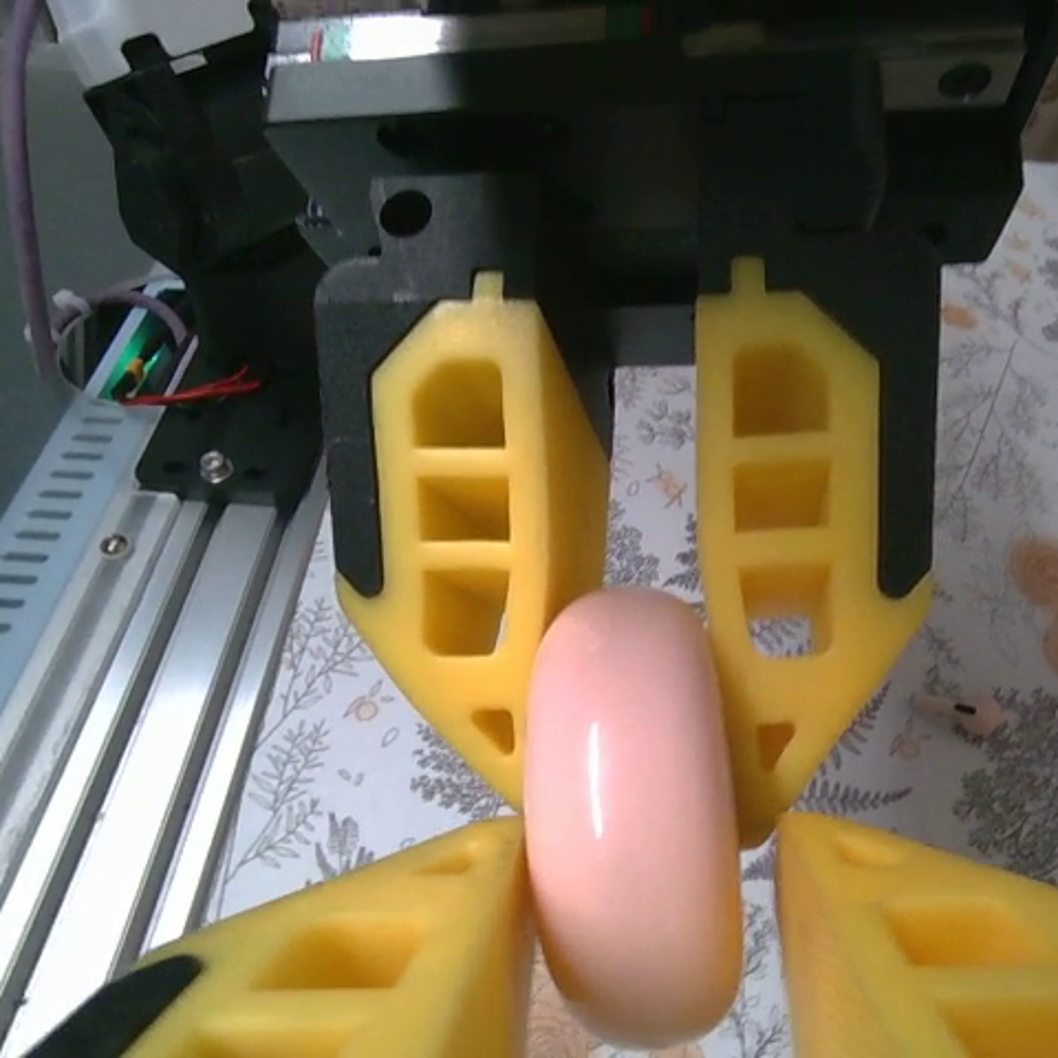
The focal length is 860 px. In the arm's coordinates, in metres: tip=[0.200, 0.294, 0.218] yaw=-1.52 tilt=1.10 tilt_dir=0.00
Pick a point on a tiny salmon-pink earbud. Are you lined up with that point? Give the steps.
Tiny salmon-pink earbud: pixel (977, 715)
Going straight down, the gripper lands at: (658, 856)
Error right in the picture: about 0.149 m
Error up in the picture: about 0.117 m
Picture right, in the arm's axes = (cos(yaw), sin(yaw)) = (cos(-1.52), sin(-1.52)) = (0.051, -0.999)
Picture up, in the arm's axes = (-sin(yaw), cos(yaw)) = (0.999, 0.051)
Move = error right * picture right + error up * picture up = 0.149 * (0.051, -0.999) + 0.117 * (0.999, 0.051) = (0.124, -0.143) m
Target = tip + move = (0.200, 0.294) + (0.124, -0.143) = (0.324, 0.151) m
Length of the move = sqrt(0.124^2 + (-0.143)^2) = 0.189 m
Lined up (within 0.02 m)? 0.189 >= 0.02, so no
